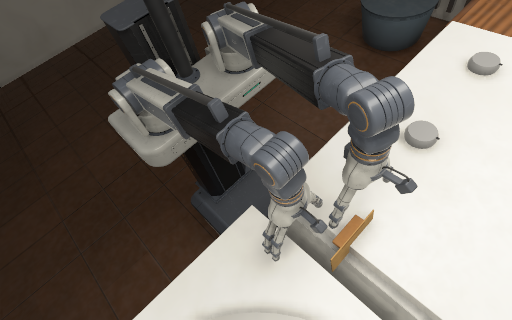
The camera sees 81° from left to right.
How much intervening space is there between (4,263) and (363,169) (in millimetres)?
2526

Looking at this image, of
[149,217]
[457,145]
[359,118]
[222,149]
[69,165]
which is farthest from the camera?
[69,165]

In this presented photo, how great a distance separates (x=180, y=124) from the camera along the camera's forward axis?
2.054 feet

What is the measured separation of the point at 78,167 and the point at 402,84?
260.0 centimetres

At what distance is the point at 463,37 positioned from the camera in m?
1.00

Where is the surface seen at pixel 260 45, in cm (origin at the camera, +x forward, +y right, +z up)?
(63.6, 1.0, 24.5)

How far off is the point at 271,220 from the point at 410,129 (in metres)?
0.50

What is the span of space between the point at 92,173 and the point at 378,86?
244.4 centimetres

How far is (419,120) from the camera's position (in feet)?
2.65

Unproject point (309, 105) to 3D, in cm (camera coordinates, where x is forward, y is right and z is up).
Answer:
(235.5, 42.3, 43.1)

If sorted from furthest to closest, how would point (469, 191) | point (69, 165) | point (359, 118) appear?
point (69, 165) > point (469, 191) > point (359, 118)

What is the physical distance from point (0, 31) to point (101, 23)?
1005mm

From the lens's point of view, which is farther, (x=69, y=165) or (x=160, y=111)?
(x=69, y=165)

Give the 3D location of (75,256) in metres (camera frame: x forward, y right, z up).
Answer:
(1.955, -1.185, -0.634)

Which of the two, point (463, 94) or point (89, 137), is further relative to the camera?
point (89, 137)

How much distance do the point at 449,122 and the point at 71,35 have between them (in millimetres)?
4034

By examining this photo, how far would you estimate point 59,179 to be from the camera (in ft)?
7.76

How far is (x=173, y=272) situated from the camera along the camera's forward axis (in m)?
1.78

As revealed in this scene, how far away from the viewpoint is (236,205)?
1671 mm

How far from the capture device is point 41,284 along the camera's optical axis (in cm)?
188.4

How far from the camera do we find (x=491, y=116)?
2.658ft

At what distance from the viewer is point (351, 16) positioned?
2.92 meters

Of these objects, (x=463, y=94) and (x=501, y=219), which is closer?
(x=501, y=219)
